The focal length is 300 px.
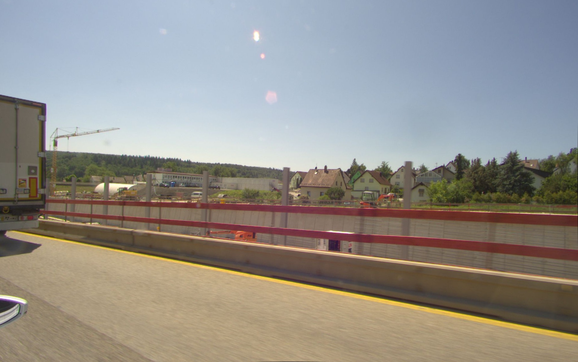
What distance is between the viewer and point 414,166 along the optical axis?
1017 centimetres

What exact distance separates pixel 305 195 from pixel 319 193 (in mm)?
4342

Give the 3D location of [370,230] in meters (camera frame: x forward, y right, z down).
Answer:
(32.01, 8.82, 4.56)

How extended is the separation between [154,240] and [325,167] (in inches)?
2745

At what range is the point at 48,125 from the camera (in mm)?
8532

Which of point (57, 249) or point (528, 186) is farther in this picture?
point (528, 186)

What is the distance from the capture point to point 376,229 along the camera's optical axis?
31748 mm

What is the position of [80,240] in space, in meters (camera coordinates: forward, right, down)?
(8.93, -6.30, 1.57)

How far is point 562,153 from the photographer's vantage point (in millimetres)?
55451

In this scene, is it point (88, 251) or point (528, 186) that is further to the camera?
point (528, 186)

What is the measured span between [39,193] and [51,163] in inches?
34.3

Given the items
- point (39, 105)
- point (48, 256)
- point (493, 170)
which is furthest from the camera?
point (493, 170)

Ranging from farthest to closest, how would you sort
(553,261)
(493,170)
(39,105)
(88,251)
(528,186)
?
1. (493,170)
2. (528,186)
3. (553,261)
4. (39,105)
5. (88,251)

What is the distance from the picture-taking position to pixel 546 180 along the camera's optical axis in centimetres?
5916

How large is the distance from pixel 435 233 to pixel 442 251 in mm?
1652

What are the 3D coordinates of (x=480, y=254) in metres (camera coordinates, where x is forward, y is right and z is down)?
(26.42, 17.14, 5.86)

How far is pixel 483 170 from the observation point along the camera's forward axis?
6384cm

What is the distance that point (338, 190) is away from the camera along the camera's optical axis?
211 ft

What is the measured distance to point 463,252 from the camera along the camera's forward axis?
2717 centimetres

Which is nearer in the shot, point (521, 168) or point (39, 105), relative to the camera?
point (39, 105)

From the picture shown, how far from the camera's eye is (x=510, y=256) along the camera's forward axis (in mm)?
25321

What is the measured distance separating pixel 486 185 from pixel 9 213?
3199 inches

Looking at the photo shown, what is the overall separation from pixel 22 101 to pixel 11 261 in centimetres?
432
